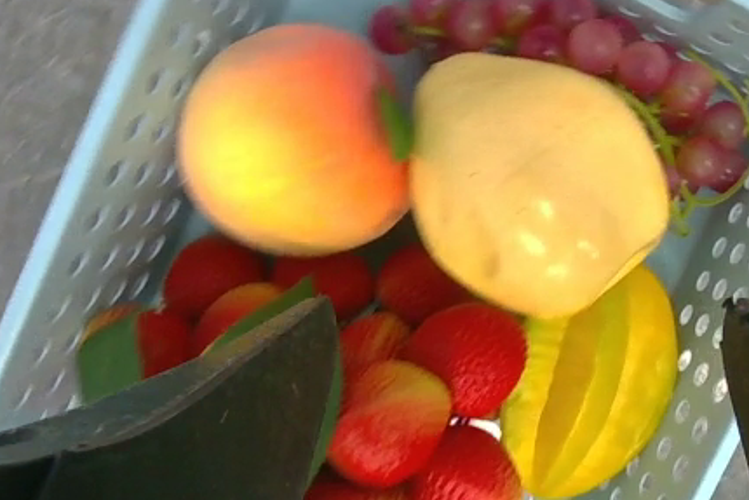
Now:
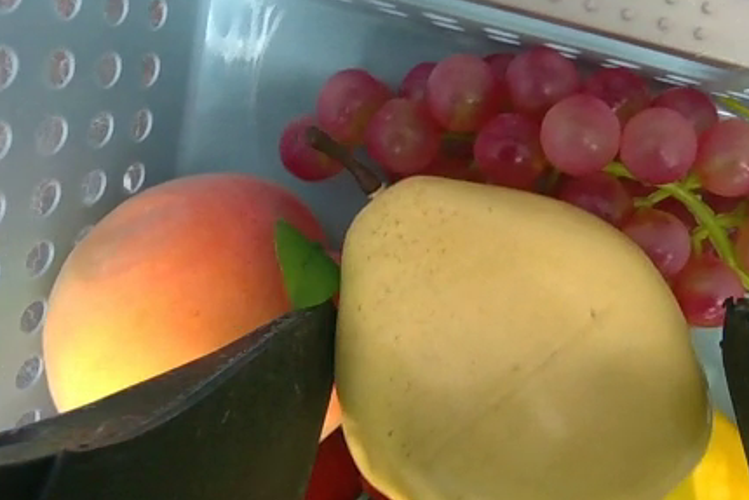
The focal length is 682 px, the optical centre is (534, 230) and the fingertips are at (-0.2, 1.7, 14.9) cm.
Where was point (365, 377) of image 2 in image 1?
[442, 145]
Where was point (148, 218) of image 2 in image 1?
[284, 40]
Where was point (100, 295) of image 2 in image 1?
[245, 79]
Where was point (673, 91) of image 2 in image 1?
[655, 42]
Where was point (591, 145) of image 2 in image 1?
[601, 52]
